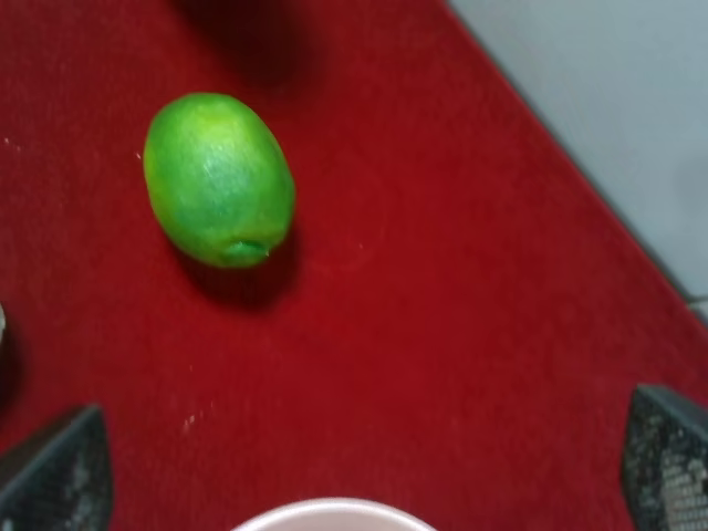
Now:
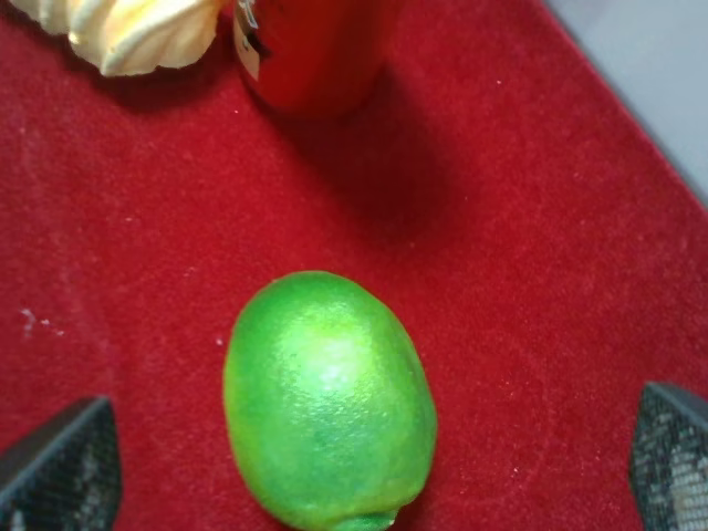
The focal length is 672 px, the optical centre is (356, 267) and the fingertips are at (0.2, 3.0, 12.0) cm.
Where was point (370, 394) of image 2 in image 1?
[244, 157]
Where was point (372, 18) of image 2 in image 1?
out of view
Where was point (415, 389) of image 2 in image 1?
[276, 161]
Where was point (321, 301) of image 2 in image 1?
[209, 103]
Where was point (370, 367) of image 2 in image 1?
[243, 140]
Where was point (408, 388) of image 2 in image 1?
[271, 159]
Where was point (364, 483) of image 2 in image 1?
[243, 214]
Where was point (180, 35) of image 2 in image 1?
out of view
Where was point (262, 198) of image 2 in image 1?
[164, 53]
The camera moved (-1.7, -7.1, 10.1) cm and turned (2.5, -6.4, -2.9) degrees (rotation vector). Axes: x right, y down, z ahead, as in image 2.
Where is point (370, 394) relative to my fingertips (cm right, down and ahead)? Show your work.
In image 1: (244, 157)
Lens distortion: small
With the camera's turn undone = (244, 157) rotated by (-2.5, 6.4, 2.9) degrees = (325, 185)
Disparity in y = 185 - 394 = -209 px
Pixels from centre = 185 - 267 = -82 px
Depth = (focal length × move down - pixels from centre × move ahead) / disparity = (672 × (-7.1) - (-82) × 10.1) / (-209) = (-4771.2 - (-828.2)) / (-209) = -3943 / (-209) = 18.9 cm
Right of the camera = (x - centre x) × depth / focal length = (370 - 356) × 18.9 / 672 = 0.4 cm
Down from the camera = (y - centre y) × depth / focal length = (394 - 267) × 18.9 / 672 = 3.6 cm
From the fingertips = (right, down, depth) - fingertips = (0.4, 3.6, 18.9) - (0.2, 3.0, 12.0) = (0.2, 0.6, 6.9) cm
Is that point where the fingertips would close? no
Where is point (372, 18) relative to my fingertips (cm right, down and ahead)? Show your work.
In image 1: out of view, so can't triangulate
Depth ≈ 20.5 cm
Right of the camera = (x - centre x) × depth / focal length = (372 - 356) × 20.5 / 672 = 0.5 cm
Down from the camera = (y - centre y) × depth / focal length = (18 - 267) × 20.5 / 672 = -7.6 cm
From the fingertips = (right, down, depth) - fingertips = (0.5, -7.6, 20.5) - (0.2, 3.0, 12.0) = (0.3, -10.6, 8.5) cm
Is that point where the fingertips would close? no
